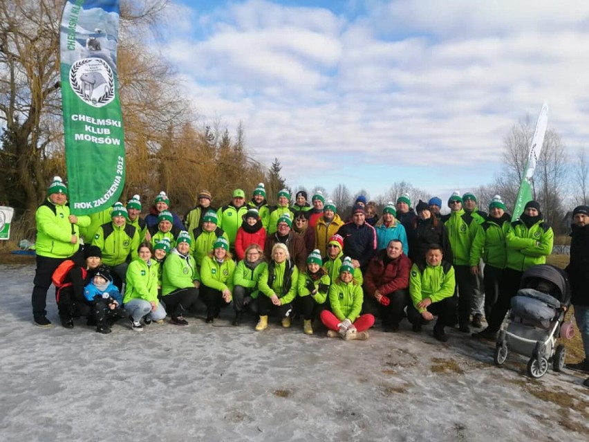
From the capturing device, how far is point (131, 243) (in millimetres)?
6578

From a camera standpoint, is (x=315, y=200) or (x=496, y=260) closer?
(x=496, y=260)

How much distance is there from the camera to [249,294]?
637cm

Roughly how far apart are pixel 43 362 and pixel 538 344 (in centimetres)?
545

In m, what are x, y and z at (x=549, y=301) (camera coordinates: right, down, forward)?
(2.91, 0.92, 4.68)

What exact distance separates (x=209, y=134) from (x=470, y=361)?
16221 millimetres

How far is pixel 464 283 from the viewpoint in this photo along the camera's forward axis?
648cm

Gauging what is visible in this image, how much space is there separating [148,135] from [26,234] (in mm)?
5480

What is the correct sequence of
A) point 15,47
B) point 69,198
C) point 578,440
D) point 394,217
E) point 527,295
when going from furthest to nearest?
point 15,47 → point 394,217 → point 69,198 → point 527,295 → point 578,440

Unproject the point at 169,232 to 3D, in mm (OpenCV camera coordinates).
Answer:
(-2117, 188, 6957)

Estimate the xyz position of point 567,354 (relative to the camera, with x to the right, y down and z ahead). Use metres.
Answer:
(4.02, 1.97, 6.05)

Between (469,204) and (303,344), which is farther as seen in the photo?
(469,204)

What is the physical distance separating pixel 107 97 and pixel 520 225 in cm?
617

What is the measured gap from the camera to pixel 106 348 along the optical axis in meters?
4.98

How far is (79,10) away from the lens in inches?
232

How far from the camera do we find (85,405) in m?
3.56

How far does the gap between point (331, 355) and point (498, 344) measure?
198cm

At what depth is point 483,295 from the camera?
23.3 ft

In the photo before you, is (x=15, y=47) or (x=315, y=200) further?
(x=15, y=47)

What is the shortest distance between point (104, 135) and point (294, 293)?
3.65 metres

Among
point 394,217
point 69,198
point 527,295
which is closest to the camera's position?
point 527,295

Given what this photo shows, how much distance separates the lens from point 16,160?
48.4 feet

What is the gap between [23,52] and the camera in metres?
12.7
